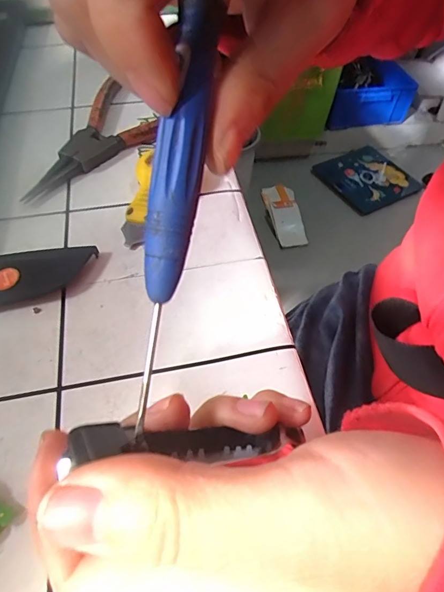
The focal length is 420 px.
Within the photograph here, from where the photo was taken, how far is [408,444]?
0.293ft

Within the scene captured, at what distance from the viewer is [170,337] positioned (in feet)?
0.64

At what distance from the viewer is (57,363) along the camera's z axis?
0.19 meters

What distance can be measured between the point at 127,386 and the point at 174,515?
105 millimetres

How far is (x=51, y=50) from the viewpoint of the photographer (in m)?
0.37

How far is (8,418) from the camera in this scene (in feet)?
0.57

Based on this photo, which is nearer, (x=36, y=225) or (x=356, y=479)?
(x=356, y=479)

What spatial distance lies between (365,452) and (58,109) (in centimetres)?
32.0

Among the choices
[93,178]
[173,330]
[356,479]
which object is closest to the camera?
[356,479]

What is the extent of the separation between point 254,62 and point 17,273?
153mm

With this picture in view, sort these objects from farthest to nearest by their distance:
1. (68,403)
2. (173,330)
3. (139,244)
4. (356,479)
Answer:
(139,244) > (173,330) > (68,403) > (356,479)

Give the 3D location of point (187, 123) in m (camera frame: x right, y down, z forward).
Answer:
(-0.008, -0.041, 0.099)

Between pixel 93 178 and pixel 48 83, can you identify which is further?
pixel 48 83

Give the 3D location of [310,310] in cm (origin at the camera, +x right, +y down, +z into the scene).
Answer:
(8.0, 1.3, 37.7)

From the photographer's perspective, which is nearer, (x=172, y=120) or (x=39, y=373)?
(x=172, y=120)

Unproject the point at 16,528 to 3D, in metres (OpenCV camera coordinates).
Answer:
(-0.070, 0.080, 0.150)

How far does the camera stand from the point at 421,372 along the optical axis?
228 millimetres

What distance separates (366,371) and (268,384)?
0.509 ft

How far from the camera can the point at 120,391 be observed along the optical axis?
0.18 m

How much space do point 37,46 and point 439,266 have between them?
0.39m

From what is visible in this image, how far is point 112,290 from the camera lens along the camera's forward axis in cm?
21.1

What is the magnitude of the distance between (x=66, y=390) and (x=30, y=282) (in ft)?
0.19

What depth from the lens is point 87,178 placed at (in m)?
0.26
